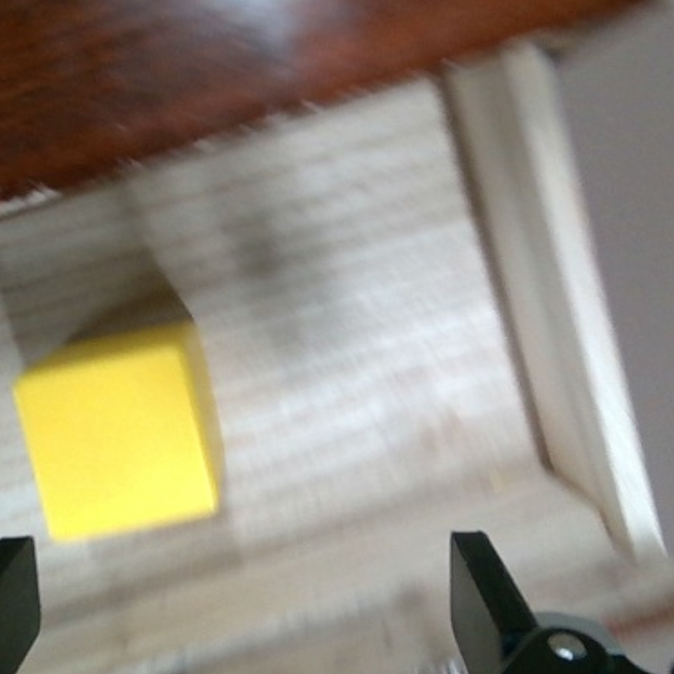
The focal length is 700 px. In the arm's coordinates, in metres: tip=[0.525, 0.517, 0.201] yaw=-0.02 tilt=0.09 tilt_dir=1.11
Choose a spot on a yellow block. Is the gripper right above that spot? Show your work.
Yellow block: at (115, 410)
Where the gripper would land: (249, 451)
Gap right in the image ≈ -0.037 m
Gap up in the image ≈ 0.025 m
Image right, in the arm's axes = (cos(yaw), sin(yaw)) = (cos(-0.02), sin(-0.02)) = (1.000, -0.020)
Image up, in the arm's axes = (-sin(yaw), cos(yaw)) = (0.020, 1.000)
Move = gap right × image right + gap up × image up = -0.037 × (1.000, -0.020) + 0.025 × (0.020, 1.000) = (-0.036, 0.026) m
Target = tip + move = (0.525, 0.517) + (-0.036, 0.026) = (0.489, 0.543) m
Distance to move = √((-0.036)² + 0.026²) = 0.044 m
Lined up (within 0.02 m)? 0.044 ≥ 0.02, so no
